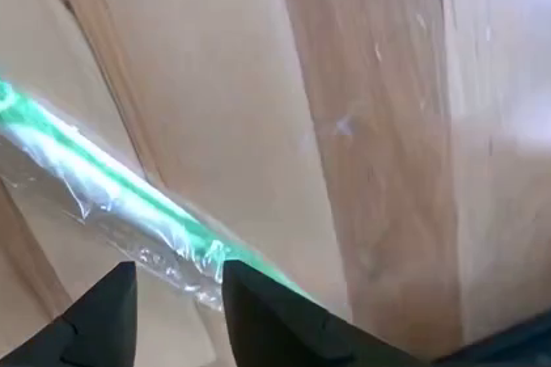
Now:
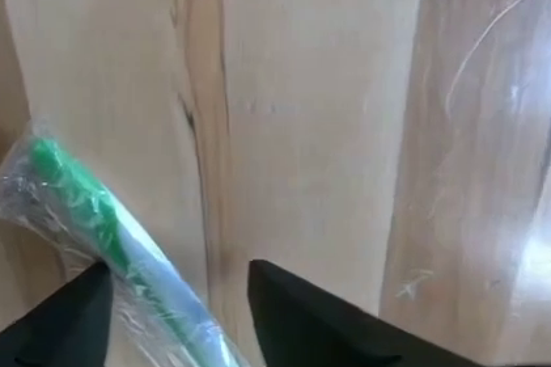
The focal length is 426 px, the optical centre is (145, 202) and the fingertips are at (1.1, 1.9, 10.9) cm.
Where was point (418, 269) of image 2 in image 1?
[345, 102]
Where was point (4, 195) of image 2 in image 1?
out of view
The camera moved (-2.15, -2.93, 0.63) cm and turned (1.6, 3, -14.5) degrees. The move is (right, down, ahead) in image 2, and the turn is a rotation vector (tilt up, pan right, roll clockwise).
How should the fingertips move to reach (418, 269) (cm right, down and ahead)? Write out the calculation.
In image 1: (345, 102)
Lens distortion: small
With the camera's turn undone = (345, 102) rotated by (-1.6, -3, 14.5) degrees = (334, 165)
Parallax in y = 165 − 269 = -104 px
Pixels from centre = 165 − 202 = -37 px
Depth = (focal length × move down − pixels from centre × move ahead) ÷ parallax = (426 × (-2.93) − (-37) × 0.63) ÷ (-104) = (-1248.18 − (-23.31)) ÷ (-104) = -1224.87 ÷ (-104) = 11.8 cm
Right of the camera = (x − centre x) × depth ÷ focal length = (418 − 145) × 11.8 ÷ 426 = 7.6 cm
Down from the camera = (y − centre y) × depth ÷ focal length = (269 − 202) × 11.8 ÷ 426 = 1.9 cm
From the fingertips = (right, down, depth) − fingertips = (7.6, 1.9, 11.8) − (1.1, 1.9, 10.9) = (6.5, 0.0, 0.9) cm
Between the fingers? no
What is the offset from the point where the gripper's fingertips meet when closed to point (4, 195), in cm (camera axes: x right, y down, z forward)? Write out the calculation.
In image 1: out of view, so can't triangulate
Estimated depth ≈ 9.0 cm
Right of the camera = (x − centre x) × depth ÷ focal length = (4 − 145) × 9.0 ÷ 426 = -3.0 cm
Down from the camera = (y − centre y) × depth ÷ focal length = (195 − 202) × 9.0 ÷ 426 = -0.1 cm
From the fingertips = (right, down, depth) − fingertips = (-3.0, -0.1, 9.0) − (1.1, 1.9, 10.9) = (-4.1, -2.0, -1.9) cm
Between the fingers? no
